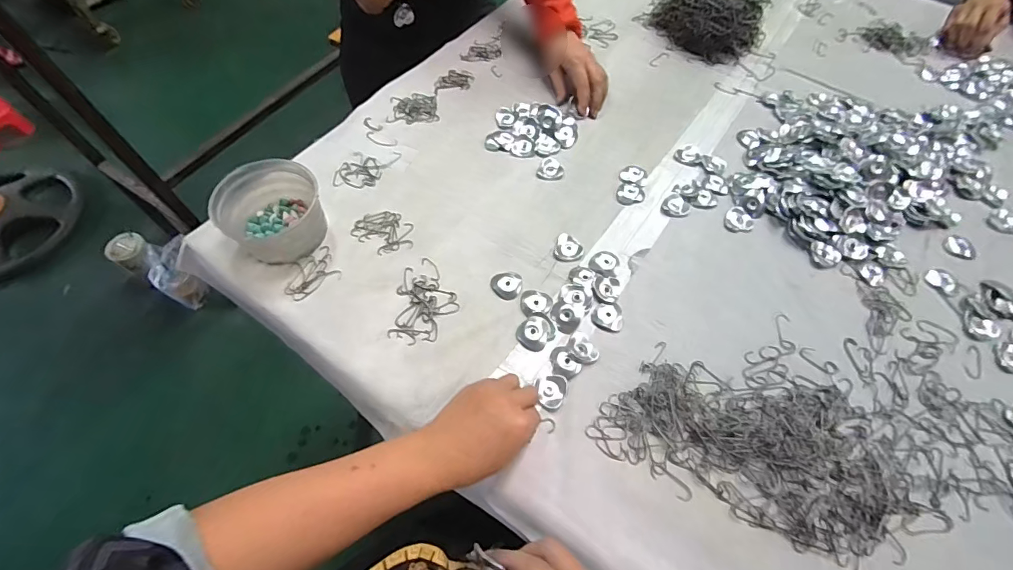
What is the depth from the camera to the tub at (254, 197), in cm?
52.9
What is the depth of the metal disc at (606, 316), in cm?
51.2
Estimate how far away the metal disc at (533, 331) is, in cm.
49.6
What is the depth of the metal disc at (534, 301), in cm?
51.6
